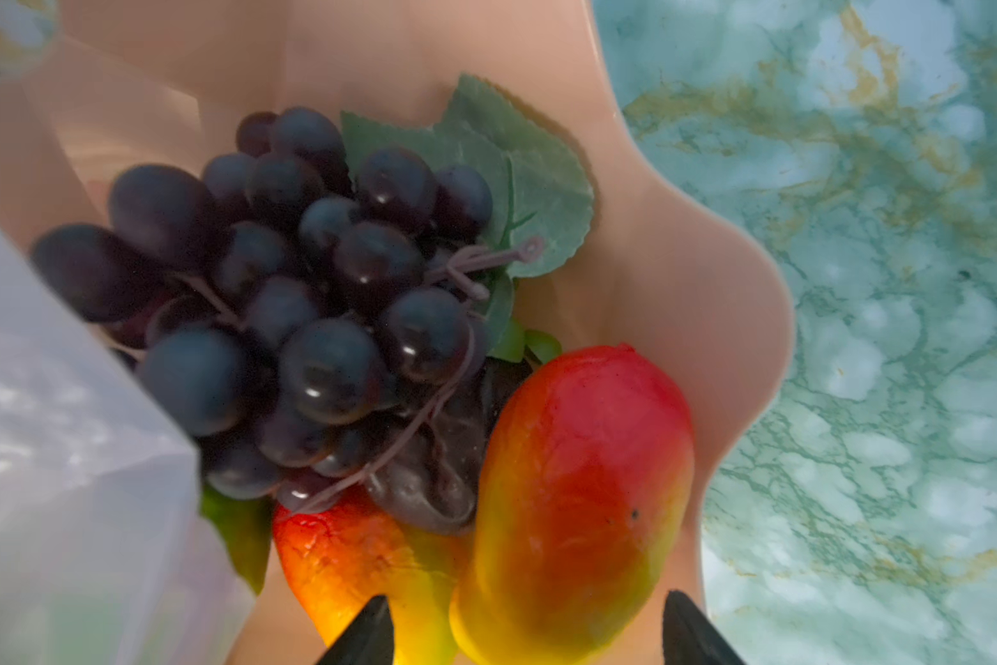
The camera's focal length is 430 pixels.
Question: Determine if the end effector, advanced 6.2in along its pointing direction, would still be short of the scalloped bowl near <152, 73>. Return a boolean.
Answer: False

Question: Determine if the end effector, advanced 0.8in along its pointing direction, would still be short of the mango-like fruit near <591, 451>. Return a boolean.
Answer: False

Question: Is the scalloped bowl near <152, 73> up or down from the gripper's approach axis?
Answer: The gripper should go up.

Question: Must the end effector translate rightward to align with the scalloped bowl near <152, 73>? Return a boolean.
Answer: False

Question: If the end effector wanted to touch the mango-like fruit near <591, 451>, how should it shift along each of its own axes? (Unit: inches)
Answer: Go 0.6in right, 1.4in up and 0.3in forward.

